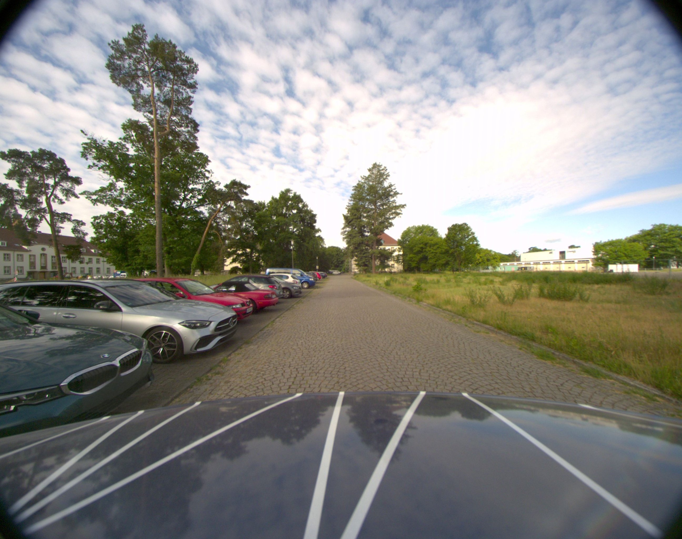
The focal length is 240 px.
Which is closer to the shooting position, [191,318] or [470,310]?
[191,318]

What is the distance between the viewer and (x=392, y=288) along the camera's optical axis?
1831 centimetres

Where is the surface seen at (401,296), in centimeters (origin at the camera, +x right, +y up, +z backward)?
(361, -146, -1452)

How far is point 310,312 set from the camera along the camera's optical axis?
9.83 metres

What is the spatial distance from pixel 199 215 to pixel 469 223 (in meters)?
54.4

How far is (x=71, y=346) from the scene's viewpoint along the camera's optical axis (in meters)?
2.77

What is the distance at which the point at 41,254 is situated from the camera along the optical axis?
77505 mm

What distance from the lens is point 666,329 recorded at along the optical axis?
571 cm

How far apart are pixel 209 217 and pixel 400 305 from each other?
45377 mm

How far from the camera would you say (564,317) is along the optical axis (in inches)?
288

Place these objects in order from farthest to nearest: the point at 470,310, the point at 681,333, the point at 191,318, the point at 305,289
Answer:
the point at 305,289 > the point at 470,310 > the point at 681,333 > the point at 191,318

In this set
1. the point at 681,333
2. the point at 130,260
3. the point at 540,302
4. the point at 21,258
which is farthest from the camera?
the point at 21,258

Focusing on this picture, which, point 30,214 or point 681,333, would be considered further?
point 30,214

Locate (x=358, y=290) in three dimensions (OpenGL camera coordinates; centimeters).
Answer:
(132, -146, -1944)

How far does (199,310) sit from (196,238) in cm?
4567

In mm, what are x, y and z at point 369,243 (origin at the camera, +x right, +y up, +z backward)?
(6848, 7287, -60336)

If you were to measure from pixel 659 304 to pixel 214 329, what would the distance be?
47.5 ft

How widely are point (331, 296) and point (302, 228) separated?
56.4 metres

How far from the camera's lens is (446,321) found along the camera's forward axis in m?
7.75

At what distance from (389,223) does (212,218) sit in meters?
38.3

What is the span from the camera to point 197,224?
4504cm

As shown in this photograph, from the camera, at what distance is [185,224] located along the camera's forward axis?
4381cm

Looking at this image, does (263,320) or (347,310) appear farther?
(347,310)
